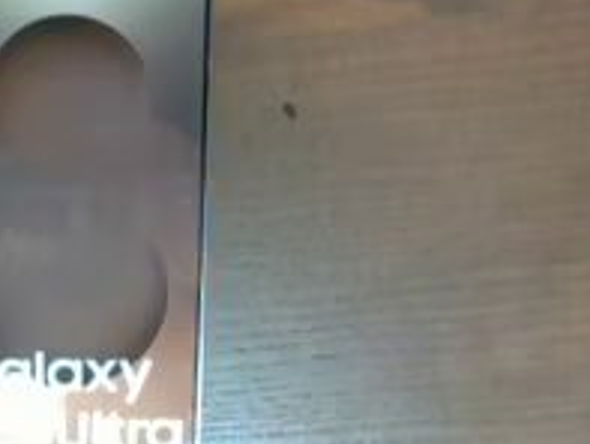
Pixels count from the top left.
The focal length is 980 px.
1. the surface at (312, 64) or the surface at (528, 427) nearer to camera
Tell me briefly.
The surface at (312, 64) is in front.
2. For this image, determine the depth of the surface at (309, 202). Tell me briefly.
Close to 292 millimeters.
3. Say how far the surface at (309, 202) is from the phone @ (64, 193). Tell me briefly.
Straight line: 72 millimeters.
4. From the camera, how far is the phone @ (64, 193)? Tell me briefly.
The camera is 264 millimeters from the phone @ (64, 193).
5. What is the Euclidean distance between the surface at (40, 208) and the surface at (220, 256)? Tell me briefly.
~55 millimeters
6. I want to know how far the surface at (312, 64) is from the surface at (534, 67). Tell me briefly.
My estimate is 64 millimeters.
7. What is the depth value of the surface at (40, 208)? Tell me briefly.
Estimated at 264 millimeters.
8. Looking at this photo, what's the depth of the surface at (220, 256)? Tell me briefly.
About 288 millimeters.
